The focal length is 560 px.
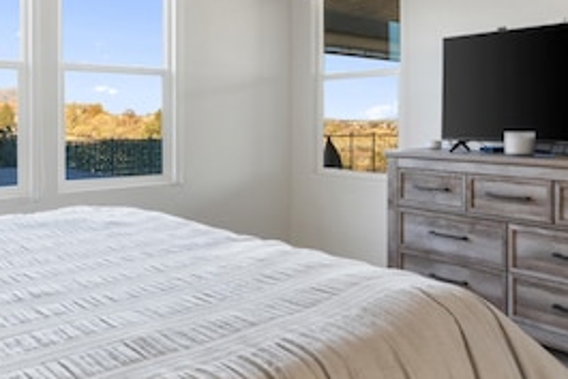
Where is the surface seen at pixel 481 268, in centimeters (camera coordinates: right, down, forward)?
(101, 39, 307)

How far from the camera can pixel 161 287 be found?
55.6 inches

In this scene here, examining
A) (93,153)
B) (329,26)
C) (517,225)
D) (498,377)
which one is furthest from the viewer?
(329,26)

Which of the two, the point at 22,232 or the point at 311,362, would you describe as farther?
the point at 22,232

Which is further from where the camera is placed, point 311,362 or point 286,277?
point 286,277

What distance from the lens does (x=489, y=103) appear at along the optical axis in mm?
3210

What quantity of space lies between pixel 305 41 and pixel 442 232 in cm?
201

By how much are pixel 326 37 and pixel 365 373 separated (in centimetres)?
366

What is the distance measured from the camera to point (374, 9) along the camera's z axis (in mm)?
4116

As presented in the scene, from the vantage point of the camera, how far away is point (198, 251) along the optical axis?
5.77ft

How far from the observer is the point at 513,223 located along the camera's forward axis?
9.56 feet

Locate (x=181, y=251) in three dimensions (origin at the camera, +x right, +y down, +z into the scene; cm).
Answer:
(-33, 18, 176)

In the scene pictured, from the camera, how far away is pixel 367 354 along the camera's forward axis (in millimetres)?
1122

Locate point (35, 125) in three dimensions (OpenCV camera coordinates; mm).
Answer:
(-1550, -407, 3337)

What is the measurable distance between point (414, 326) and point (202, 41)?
325 cm

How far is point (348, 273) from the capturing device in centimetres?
150

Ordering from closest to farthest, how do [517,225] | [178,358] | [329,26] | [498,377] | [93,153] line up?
[178,358] → [498,377] → [517,225] → [93,153] → [329,26]

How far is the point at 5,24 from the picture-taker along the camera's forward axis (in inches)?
127

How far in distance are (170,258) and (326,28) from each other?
3.16 m

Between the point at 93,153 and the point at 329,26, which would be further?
the point at 329,26

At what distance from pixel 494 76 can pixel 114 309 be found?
2.64m

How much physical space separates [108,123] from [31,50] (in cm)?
71

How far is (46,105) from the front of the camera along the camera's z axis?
335 centimetres
